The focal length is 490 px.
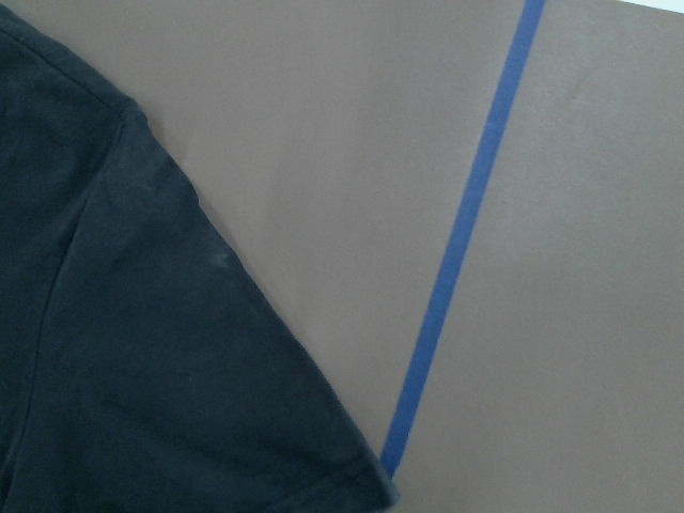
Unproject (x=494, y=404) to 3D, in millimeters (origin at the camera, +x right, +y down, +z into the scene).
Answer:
(72, 72, 238)

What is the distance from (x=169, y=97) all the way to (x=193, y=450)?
7.70 inches

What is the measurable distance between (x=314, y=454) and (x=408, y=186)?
0.471ft

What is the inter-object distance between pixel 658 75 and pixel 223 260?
24.6 cm

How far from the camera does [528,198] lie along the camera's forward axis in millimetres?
251

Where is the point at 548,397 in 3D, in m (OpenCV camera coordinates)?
(0.098, 0.068, 0.235)

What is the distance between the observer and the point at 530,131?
257 mm

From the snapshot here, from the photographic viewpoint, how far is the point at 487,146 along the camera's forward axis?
0.847 ft

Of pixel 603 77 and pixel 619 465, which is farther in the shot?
pixel 603 77

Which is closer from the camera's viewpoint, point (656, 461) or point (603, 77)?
point (656, 461)

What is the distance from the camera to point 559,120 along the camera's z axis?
0.840 ft

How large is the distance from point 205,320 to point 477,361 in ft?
0.46

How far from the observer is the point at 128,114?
0.28 meters

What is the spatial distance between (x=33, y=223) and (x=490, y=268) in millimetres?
250

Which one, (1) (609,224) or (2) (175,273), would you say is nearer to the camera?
(1) (609,224)

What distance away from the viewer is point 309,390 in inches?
9.77

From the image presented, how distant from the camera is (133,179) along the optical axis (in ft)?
0.88

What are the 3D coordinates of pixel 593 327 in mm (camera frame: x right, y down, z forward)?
(120, 35, 237)

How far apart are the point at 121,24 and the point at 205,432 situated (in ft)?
0.80

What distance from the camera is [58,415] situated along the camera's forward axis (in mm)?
255

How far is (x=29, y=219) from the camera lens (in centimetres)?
27.7
